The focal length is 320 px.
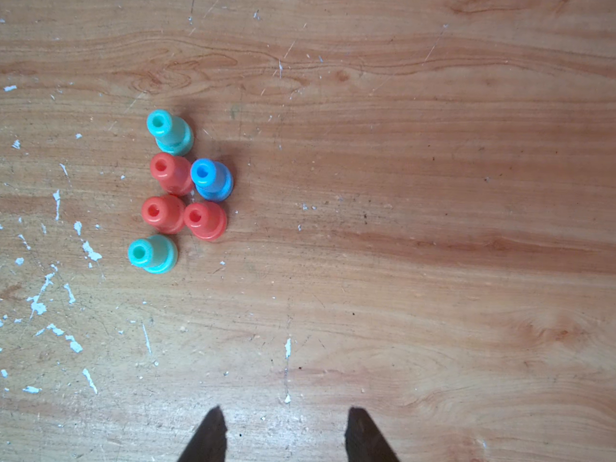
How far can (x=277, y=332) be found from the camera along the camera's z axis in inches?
9.15

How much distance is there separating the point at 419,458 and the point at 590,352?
0.137 meters

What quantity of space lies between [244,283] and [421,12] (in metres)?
0.230

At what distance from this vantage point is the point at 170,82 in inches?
9.76

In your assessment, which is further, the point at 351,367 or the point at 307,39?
the point at 307,39

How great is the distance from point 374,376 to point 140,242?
0.181 metres

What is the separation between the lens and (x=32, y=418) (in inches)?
8.81

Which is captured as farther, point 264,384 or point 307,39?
point 307,39

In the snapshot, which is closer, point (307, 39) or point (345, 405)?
point (345, 405)

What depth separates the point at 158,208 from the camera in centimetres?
21.0

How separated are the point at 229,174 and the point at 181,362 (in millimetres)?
133

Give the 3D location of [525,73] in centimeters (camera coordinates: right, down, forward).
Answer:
(15.8, -10.7, 25.2)

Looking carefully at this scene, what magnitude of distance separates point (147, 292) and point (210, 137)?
0.389ft

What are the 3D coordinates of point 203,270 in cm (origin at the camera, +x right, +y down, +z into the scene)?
(-7.8, 2.7, 23.6)

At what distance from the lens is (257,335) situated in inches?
9.13

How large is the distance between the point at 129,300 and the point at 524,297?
0.286m

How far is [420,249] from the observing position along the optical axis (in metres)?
0.240

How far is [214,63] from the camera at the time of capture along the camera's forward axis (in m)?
0.250

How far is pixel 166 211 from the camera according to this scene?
0.206 meters

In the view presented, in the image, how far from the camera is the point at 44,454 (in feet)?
0.727

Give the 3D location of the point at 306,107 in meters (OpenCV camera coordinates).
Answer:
(-0.002, -0.086, 0.248)
